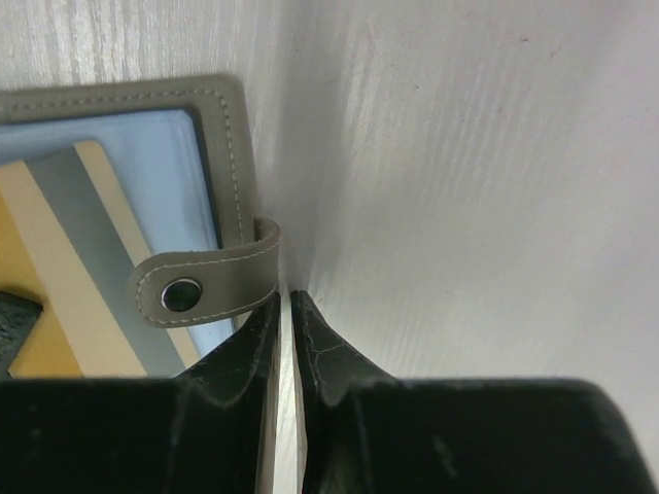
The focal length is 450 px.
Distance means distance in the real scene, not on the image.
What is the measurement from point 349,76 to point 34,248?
95 millimetres

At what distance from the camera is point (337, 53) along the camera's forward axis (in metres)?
0.111

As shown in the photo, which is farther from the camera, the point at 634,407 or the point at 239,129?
the point at 634,407

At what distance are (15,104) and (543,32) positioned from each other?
0.133 m

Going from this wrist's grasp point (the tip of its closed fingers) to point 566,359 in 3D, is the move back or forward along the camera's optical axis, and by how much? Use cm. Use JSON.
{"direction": "forward", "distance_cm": 3.5}

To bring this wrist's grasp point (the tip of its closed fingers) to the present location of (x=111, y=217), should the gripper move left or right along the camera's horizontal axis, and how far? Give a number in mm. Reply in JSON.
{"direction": "left", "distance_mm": 45}

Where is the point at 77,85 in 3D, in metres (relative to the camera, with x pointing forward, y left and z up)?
(0.105, 0.063, 0.040)

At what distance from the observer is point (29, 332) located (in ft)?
0.383

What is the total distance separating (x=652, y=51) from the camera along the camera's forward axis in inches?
4.82

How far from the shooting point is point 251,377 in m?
0.077

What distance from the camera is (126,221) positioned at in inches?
4.74

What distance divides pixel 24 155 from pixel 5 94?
0.016 metres

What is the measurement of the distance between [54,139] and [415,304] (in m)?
0.121

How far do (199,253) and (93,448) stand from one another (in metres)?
0.095

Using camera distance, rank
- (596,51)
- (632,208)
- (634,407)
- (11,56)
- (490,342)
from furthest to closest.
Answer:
(634,407) > (490,342) > (632,208) > (596,51) > (11,56)

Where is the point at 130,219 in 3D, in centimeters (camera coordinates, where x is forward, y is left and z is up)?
(12.1, 5.6, 0.8)

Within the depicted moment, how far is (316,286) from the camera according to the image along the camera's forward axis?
0.487ft

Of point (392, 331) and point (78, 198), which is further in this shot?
point (392, 331)

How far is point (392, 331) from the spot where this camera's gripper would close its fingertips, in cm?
4.3

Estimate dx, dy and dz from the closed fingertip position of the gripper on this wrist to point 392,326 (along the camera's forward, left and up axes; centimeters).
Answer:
(1.4, -3.8, -1.1)

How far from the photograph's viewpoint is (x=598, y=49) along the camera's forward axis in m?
0.120

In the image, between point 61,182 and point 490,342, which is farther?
point 490,342

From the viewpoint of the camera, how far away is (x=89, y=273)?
12.1cm

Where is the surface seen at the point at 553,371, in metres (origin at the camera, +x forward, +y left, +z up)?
(0.187, -0.089, -0.050)

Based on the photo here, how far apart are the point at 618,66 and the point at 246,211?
0.106 m

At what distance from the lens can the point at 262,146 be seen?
121mm

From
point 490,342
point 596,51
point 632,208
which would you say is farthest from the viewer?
point 490,342
